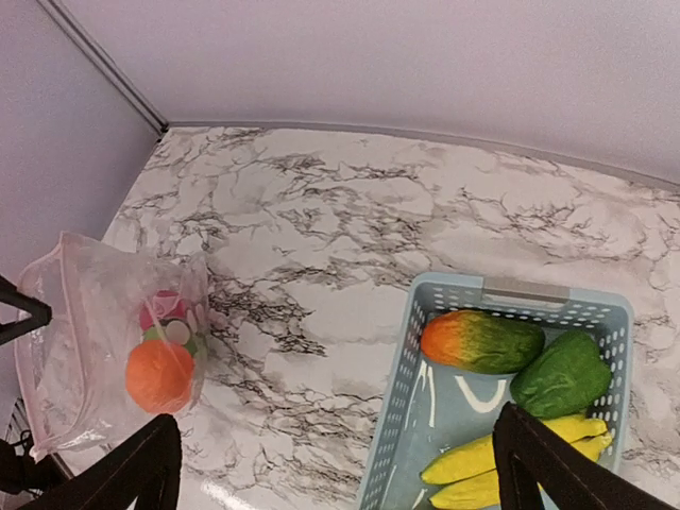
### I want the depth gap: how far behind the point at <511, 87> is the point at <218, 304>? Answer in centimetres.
around 11.0cm

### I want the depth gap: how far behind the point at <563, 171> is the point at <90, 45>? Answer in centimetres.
around 16.7cm

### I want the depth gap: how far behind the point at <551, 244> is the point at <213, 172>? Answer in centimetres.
around 24.3cm

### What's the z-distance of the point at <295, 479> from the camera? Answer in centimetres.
around 35.1cm

